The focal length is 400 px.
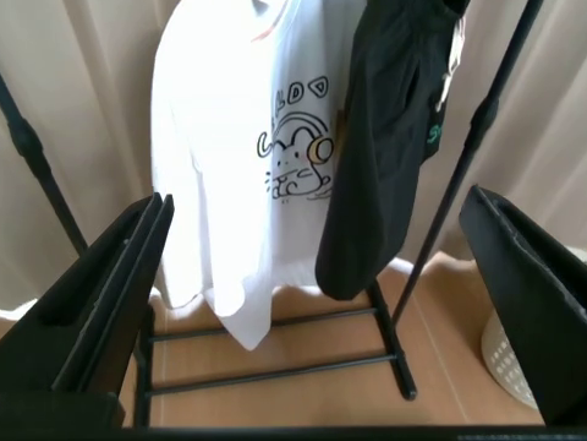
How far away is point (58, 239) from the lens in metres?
1.12

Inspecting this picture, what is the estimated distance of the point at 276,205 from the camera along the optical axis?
31.57 inches

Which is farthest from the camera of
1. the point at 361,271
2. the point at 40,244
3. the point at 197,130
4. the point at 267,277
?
the point at 40,244

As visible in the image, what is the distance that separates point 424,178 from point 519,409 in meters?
0.72

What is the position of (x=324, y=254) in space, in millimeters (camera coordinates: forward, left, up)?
(618, -47, -51)

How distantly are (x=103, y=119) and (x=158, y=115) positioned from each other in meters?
0.53

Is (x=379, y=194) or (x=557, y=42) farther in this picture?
(x=557, y=42)

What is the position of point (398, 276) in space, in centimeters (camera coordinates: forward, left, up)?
(149.8, -38.6, -20.6)

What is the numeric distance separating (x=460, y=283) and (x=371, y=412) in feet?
1.96

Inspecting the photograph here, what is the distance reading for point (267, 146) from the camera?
599 mm

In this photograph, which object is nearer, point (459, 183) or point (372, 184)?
point (372, 184)

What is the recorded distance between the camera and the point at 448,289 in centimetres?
145.8

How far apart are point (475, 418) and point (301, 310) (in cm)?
59.7

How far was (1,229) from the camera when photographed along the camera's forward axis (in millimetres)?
1066

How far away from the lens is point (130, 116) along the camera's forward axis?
0.84 meters

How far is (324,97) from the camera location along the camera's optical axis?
638mm

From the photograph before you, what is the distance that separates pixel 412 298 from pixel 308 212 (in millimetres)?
778

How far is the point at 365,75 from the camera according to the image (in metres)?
0.39

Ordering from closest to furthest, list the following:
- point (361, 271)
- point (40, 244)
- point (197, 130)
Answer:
point (197, 130) → point (361, 271) → point (40, 244)

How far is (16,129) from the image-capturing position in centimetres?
57.4

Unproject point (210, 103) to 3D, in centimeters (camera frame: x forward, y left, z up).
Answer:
(43.3, 8.9, 12.6)

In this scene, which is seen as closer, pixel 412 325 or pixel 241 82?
pixel 241 82

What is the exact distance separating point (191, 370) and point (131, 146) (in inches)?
28.54
